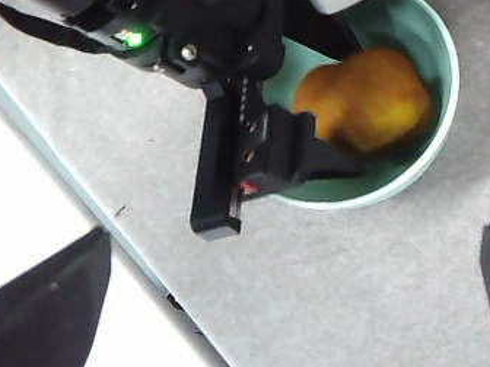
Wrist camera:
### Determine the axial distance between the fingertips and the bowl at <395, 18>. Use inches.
8.5 in

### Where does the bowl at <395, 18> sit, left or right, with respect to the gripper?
Right

